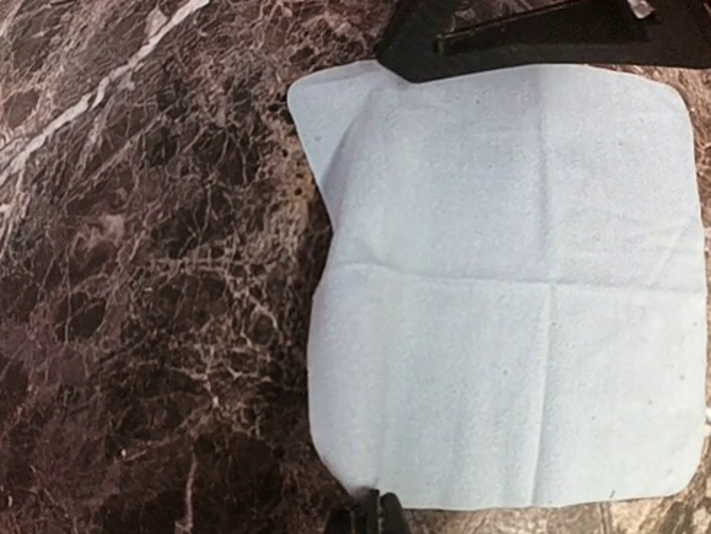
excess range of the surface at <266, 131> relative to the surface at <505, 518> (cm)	2
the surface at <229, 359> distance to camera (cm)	13
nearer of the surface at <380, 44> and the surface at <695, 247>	surface at <380, 44>
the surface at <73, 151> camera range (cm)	14
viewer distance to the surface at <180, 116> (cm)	14
